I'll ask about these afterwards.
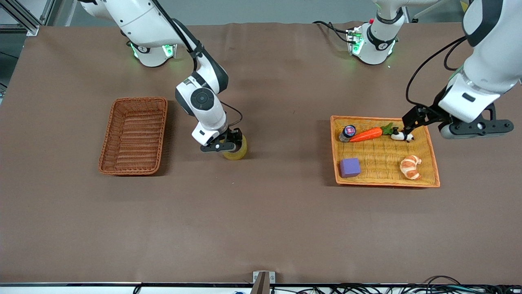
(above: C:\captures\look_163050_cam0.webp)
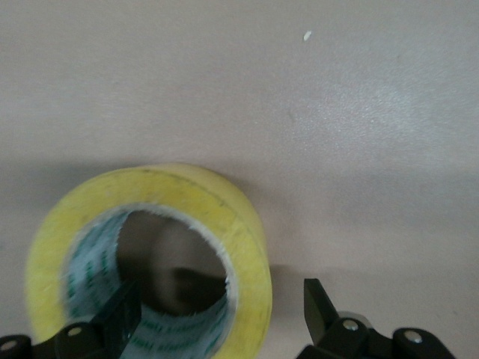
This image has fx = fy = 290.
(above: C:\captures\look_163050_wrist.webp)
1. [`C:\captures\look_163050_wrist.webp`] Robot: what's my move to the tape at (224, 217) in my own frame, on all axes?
right 0.4 centimetres / up 5.1 centimetres / back 4.7 centimetres
